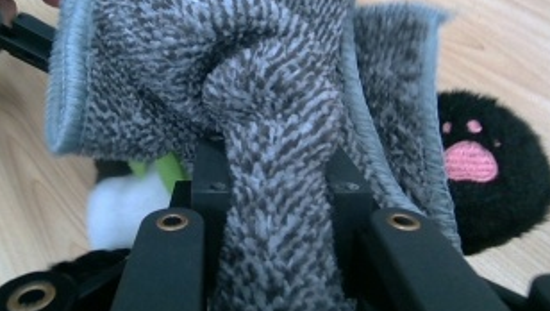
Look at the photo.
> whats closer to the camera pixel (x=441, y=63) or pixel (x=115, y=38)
pixel (x=115, y=38)
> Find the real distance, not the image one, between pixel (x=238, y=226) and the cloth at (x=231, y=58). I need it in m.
0.036
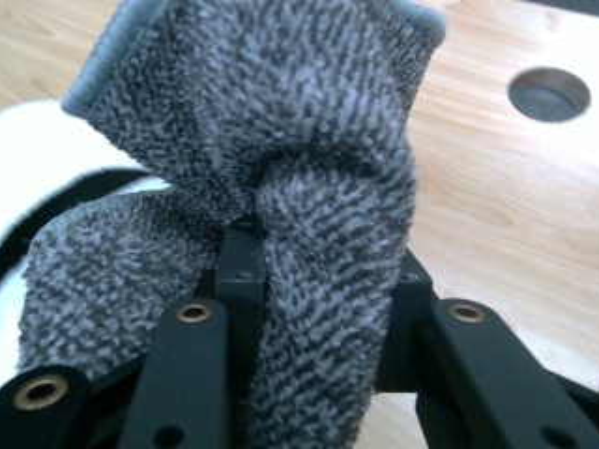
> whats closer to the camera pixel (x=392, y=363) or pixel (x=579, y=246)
pixel (x=392, y=363)
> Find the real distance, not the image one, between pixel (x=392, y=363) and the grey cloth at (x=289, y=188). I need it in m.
0.039
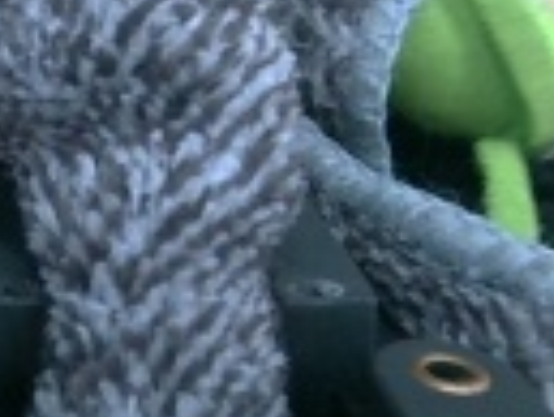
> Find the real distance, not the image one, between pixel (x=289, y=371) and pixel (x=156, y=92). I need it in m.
0.026
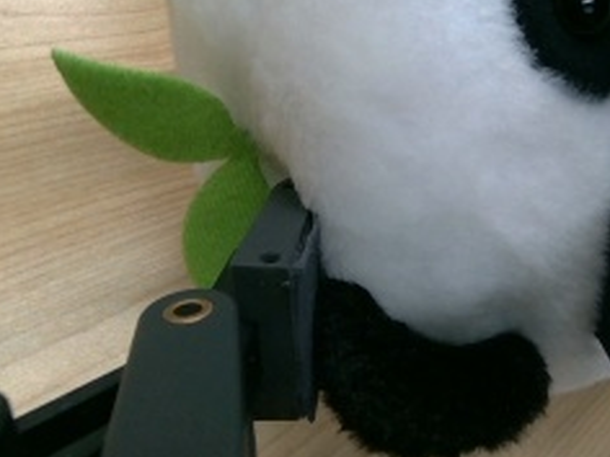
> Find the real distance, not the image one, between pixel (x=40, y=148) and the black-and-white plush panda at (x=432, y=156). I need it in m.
0.106
